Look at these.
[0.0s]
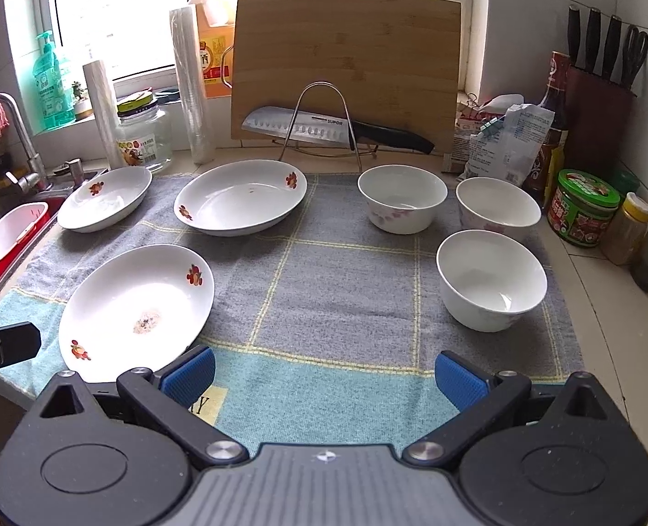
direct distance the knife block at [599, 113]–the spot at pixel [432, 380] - 481 mm.
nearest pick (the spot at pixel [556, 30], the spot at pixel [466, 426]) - The spot at pixel [466, 426].
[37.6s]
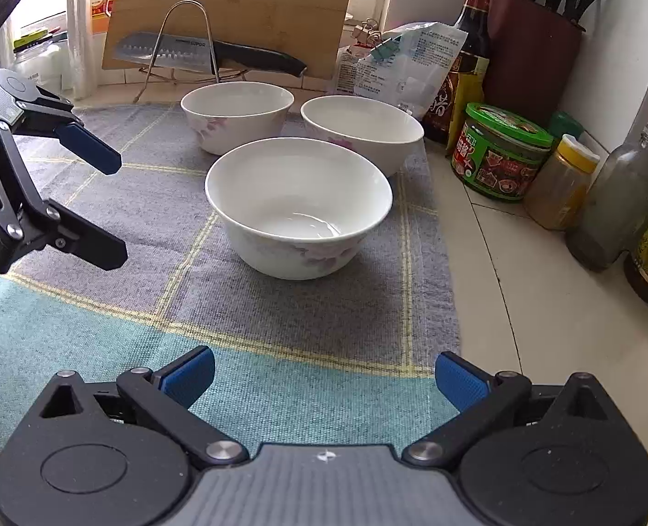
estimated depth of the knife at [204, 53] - 365 mm.
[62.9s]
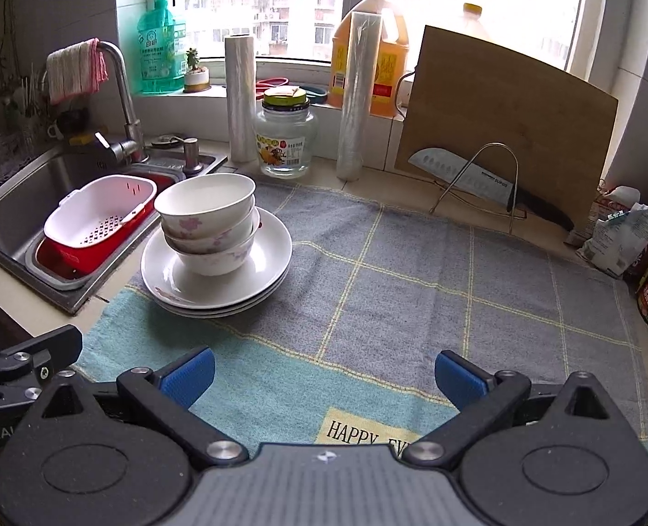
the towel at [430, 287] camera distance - 422 mm.
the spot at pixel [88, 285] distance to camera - 376 mm.
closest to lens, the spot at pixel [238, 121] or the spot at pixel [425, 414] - The spot at pixel [425, 414].
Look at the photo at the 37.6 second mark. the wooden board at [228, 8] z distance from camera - 342 mm.
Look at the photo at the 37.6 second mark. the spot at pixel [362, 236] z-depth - 176 mm.
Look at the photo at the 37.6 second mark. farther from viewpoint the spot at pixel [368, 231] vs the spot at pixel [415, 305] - The spot at pixel [415, 305].
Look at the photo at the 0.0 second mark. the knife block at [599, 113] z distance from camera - 359 mm.
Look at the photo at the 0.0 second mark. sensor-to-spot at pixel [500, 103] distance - 460 mm.
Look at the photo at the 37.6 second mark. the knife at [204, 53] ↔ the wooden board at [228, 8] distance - 72 mm.
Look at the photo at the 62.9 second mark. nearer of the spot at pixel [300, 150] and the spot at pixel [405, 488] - The spot at pixel [405, 488].
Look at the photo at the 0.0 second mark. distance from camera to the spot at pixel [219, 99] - 571 mm.
